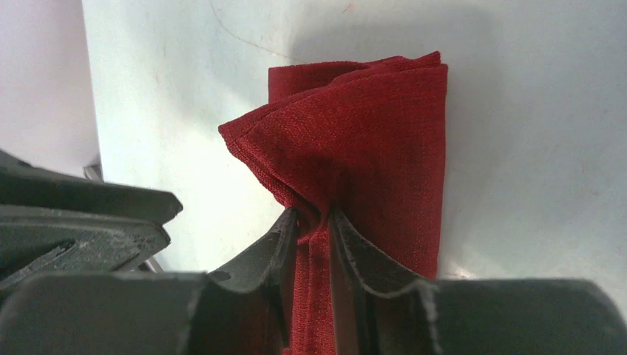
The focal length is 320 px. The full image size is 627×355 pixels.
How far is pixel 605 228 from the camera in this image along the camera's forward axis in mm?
94

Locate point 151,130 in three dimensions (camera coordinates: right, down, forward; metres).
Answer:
(-0.155, -0.044, 0.298)

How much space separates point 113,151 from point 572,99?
0.445 meters

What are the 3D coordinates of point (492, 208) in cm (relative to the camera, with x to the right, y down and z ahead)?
(6.3, 1.1, 11.4)

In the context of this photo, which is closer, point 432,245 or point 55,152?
point 432,245

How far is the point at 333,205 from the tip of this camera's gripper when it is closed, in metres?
0.012

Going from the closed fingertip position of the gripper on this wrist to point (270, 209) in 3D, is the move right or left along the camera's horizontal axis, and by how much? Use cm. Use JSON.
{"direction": "left", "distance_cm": 2.8}

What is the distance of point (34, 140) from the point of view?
0.445m

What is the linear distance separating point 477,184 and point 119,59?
336mm

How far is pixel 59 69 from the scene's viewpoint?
41.7 cm

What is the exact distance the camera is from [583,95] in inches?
3.53

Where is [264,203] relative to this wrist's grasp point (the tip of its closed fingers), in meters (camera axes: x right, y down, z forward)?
(-0.032, 0.000, 0.057)

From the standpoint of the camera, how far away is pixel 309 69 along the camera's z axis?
0.471 ft

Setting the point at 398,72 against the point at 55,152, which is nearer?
the point at 398,72

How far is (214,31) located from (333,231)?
15.2 cm

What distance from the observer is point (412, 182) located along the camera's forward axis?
5.02 inches

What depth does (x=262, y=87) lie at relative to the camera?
17.9 cm

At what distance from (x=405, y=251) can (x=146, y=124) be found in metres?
0.272

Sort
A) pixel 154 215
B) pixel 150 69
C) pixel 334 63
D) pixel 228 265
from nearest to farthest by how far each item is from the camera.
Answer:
pixel 228 265
pixel 334 63
pixel 154 215
pixel 150 69

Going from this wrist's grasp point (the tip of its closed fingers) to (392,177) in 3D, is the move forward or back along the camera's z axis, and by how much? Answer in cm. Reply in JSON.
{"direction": "back", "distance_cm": 1.9}

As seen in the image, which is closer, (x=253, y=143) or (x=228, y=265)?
(x=228, y=265)

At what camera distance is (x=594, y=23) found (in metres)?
0.084

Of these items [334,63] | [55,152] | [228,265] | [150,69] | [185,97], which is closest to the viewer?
[228,265]

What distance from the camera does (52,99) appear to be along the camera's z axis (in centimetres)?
43.1

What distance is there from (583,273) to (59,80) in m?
0.562

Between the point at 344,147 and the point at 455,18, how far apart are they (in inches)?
2.33

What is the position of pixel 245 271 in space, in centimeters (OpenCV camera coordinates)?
(-1.7, 2.3, 7.7)
